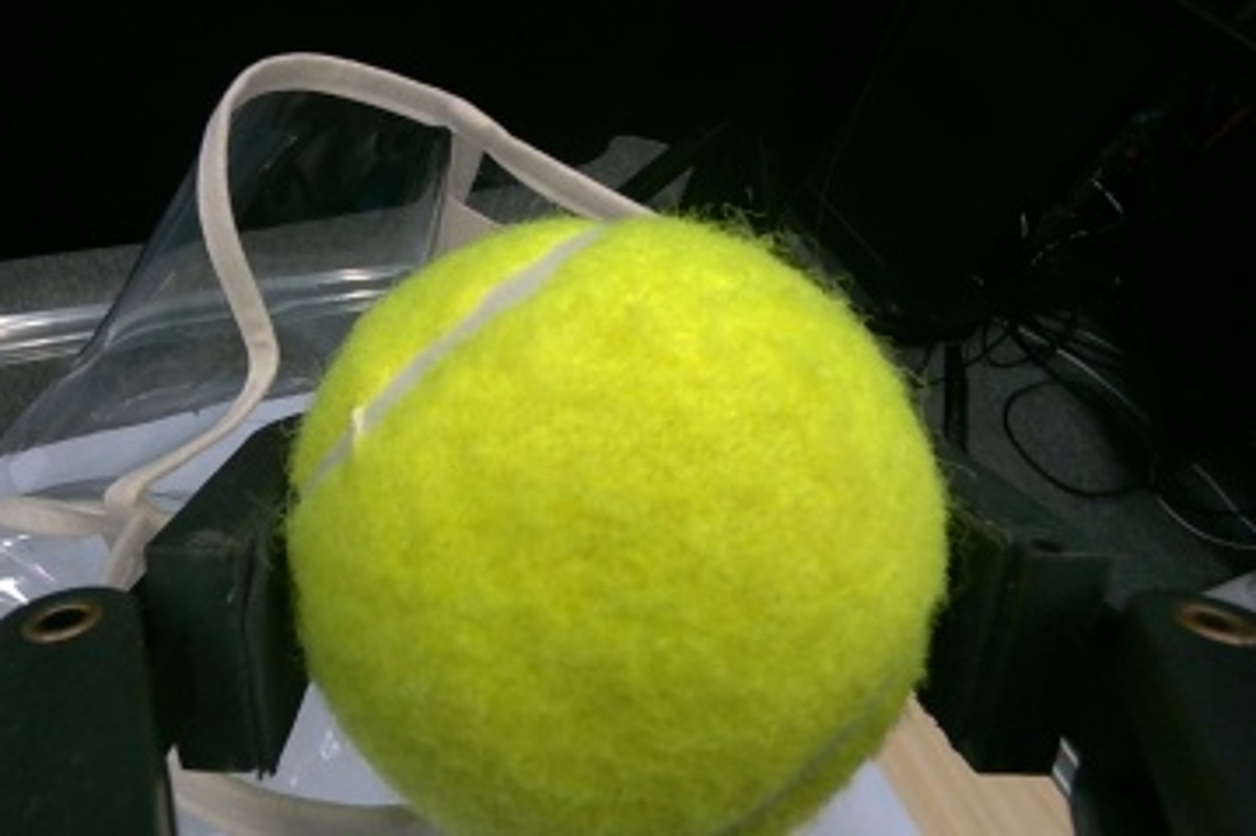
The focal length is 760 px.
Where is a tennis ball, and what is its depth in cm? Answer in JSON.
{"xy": [621, 522], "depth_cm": 6.1}
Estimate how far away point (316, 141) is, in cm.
24.7
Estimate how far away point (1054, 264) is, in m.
1.52
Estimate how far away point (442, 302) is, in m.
0.07
